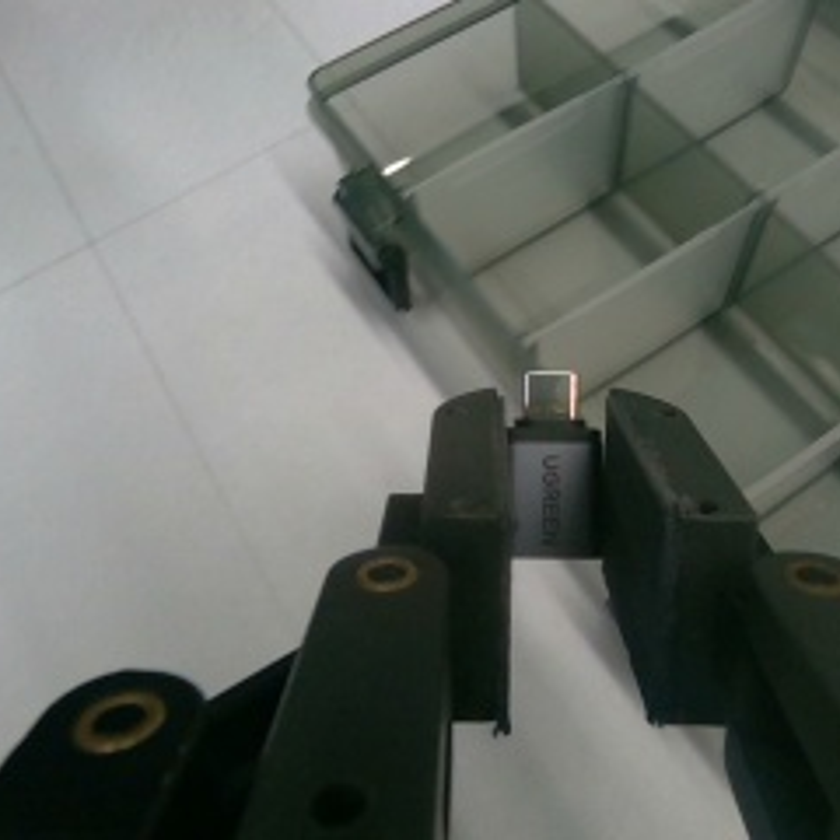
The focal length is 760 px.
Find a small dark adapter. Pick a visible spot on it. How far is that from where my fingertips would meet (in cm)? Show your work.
Where the fingertips would meet: pixel (545, 463), depth ≈ 11.2 cm
Small dark adapter: pixel (551, 439), depth ≈ 9.6 cm
Ahead = object depth − fingertip depth = 9.6 − 11.2 = -1.6 cm
Right of the fingertips ≈ -0.1 cm
Down from the fingertips ≈ -0.4 cm
Straight-line distance = √(ahead² + right² + down²) = √((-1.6)² + (-0.1)² + (-0.4)²) = 1.7 cm
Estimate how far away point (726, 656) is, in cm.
7.4
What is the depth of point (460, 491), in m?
0.078
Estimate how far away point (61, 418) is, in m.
0.205
